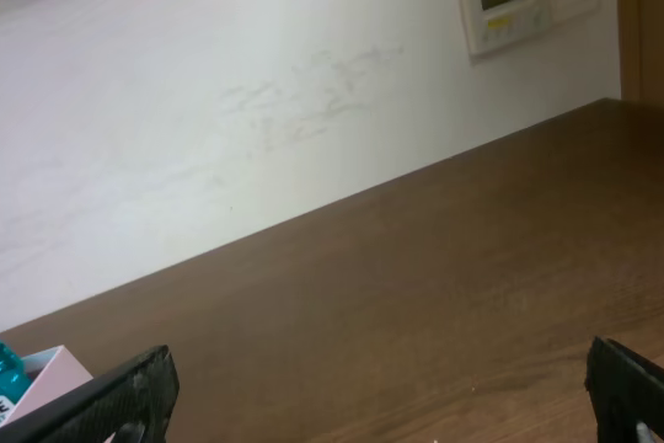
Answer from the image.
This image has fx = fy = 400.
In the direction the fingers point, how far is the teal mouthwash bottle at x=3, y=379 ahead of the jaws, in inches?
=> 5.1 inches
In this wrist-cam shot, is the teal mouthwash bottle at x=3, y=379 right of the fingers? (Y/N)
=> N
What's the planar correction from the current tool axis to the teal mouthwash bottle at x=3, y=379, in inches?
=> left by 9.9 inches and down by 5.6 inches
